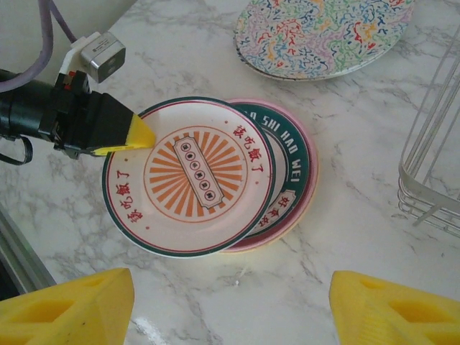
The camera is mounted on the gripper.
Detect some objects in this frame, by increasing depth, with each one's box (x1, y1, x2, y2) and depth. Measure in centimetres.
1. metal wire rack: [398, 26, 460, 237]; 18.8 cm
2. colorful speckled plate: [102, 98, 276, 257]; 30.2 cm
3. colorful speckled plate: [225, 99, 318, 252]; 33.2 cm
4. colorful speckled plate: [235, 0, 414, 80]; 42.5 cm

